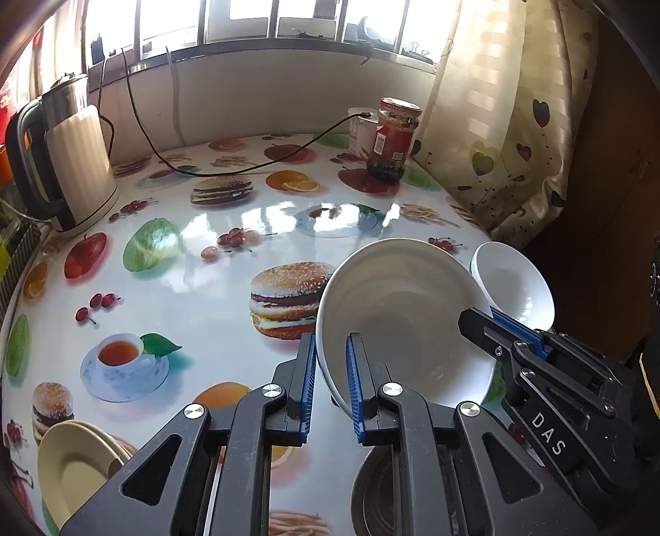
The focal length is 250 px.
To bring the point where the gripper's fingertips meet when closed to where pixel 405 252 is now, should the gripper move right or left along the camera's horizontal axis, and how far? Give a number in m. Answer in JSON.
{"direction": "right", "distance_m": 0.048}

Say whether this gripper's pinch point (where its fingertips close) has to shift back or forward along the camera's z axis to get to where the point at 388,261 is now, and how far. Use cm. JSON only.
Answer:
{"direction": "forward", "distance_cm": 2.0}

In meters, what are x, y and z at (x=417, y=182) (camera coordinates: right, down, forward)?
(0.158, -0.167, 0.409)

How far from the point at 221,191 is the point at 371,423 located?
1.141 ft

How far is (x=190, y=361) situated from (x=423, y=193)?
400mm

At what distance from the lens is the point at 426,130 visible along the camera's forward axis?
46.1 centimetres

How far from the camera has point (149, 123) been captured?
1.158 ft

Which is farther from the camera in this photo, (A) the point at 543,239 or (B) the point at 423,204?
(A) the point at 543,239

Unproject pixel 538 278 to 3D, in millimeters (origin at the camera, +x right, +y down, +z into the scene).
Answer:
(233, 3, 210)

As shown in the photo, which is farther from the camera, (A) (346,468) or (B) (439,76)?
(B) (439,76)

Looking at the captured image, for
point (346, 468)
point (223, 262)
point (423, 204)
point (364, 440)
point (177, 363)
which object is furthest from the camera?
point (423, 204)

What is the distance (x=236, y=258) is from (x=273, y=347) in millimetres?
106

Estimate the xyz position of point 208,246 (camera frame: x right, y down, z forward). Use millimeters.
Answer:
(-131, -33, 256)

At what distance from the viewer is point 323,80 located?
41.1 centimetres

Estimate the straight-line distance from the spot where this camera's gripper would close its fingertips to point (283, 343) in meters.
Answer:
0.081

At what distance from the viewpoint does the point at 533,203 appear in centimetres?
43.0

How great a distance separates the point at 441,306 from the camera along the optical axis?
15.7 cm

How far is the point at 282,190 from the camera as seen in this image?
13.24 inches

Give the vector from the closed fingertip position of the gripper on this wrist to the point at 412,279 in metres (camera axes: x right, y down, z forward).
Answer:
(0.055, -0.033, 0.029)

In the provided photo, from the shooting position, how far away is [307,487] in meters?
0.130

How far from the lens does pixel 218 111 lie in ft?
1.317

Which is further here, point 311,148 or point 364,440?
point 311,148

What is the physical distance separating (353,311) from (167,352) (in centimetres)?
16.0

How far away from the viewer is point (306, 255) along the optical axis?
264 mm

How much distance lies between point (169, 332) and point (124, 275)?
0.104 m

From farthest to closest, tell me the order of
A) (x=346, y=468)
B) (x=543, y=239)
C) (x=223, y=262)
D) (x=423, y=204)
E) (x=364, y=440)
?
(x=543, y=239) > (x=423, y=204) > (x=223, y=262) > (x=346, y=468) > (x=364, y=440)

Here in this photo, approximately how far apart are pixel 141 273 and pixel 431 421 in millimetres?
285
